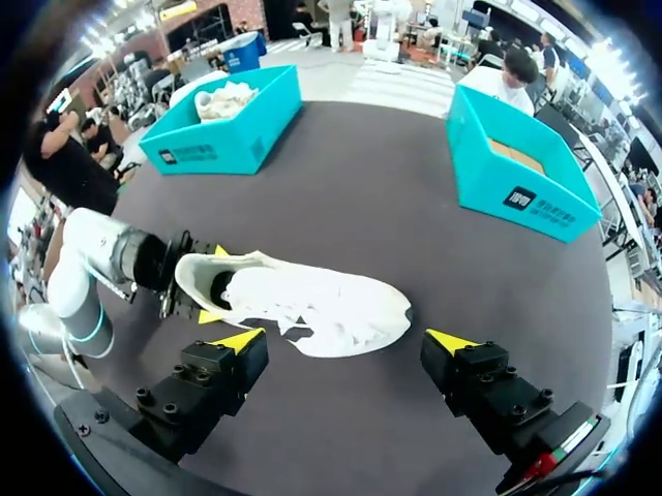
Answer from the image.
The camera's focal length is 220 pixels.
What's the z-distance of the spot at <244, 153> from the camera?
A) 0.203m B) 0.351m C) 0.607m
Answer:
B
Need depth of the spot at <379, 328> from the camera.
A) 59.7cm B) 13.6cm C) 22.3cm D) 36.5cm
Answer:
C
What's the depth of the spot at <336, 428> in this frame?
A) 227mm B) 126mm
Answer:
A
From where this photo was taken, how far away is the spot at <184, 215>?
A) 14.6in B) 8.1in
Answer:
A
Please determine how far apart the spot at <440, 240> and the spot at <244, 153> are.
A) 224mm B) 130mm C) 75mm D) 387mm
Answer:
D
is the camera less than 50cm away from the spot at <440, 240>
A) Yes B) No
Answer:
A
